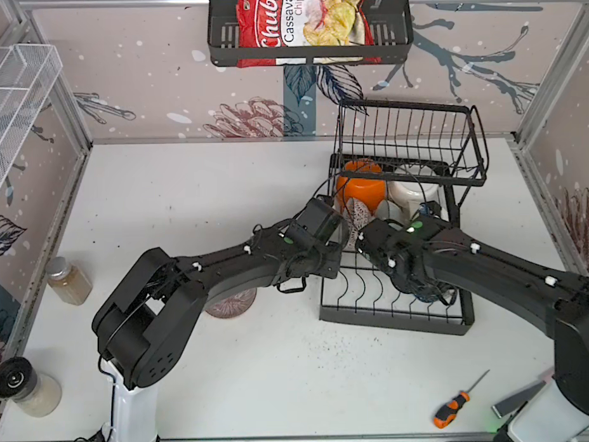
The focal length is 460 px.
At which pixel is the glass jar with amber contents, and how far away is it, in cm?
(66, 280), 88.2 cm
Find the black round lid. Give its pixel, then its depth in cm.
(14, 369), 74.2 cm
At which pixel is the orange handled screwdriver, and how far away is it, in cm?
(447, 414), 79.0 cm
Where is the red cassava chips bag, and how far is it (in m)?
(273, 7), 0.882 m
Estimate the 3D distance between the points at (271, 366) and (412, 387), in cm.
25.8
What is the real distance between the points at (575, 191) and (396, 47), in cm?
54.8
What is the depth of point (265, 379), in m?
0.85
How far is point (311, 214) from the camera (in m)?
0.74
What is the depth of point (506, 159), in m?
1.21
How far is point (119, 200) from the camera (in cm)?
112.5
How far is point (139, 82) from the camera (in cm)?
112.4
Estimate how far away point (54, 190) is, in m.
1.14
